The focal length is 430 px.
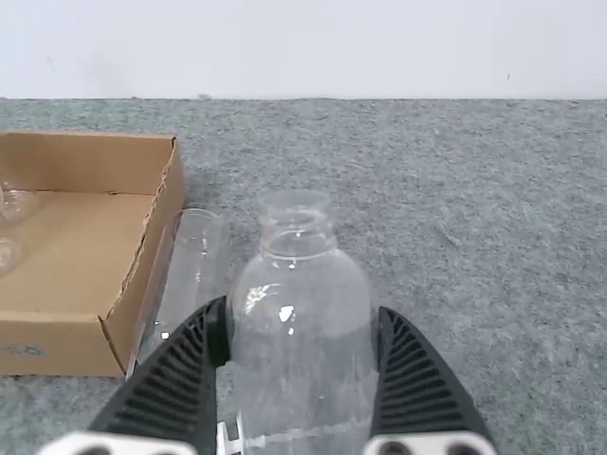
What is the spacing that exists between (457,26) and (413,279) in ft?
0.978

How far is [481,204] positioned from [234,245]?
20.9 cm

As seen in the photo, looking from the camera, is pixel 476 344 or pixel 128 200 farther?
pixel 128 200

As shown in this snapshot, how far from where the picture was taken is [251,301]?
0.127 m

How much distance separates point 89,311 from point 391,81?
37.8 centimetres

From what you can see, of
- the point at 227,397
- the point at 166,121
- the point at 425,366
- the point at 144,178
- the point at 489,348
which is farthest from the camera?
the point at 166,121

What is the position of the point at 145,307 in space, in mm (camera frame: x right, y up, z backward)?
(-93, -44, -240)

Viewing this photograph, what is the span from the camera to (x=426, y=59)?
0.466 meters

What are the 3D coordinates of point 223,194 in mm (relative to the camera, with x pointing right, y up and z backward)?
(-73, 28, -348)

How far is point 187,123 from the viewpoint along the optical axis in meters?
0.422

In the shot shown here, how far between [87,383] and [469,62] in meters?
0.465

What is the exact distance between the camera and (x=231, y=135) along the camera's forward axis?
1.354ft

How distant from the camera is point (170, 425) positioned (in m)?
0.083

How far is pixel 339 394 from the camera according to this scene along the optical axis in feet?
0.426

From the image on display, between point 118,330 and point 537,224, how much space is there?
1.033ft

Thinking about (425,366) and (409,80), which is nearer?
(425,366)

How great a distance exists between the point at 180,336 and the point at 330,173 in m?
0.284

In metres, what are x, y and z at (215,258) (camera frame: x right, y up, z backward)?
(-0.066, -0.020, -0.292)

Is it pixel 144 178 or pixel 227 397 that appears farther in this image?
pixel 144 178

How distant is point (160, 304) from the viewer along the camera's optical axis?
0.255 metres

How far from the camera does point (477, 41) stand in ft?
1.507

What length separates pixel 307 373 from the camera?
127 millimetres

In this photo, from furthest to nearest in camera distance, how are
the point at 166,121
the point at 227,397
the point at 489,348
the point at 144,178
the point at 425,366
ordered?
the point at 166,121
the point at 144,178
the point at 489,348
the point at 227,397
the point at 425,366
